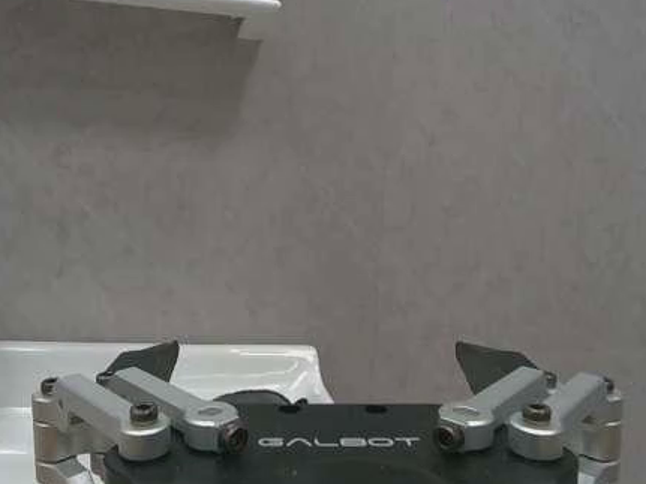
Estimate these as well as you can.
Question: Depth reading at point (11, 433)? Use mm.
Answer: 566

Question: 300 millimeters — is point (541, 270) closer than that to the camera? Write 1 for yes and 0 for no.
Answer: 0

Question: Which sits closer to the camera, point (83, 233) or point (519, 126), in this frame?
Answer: point (83, 233)

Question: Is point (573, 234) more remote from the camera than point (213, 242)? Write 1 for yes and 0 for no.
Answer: 1

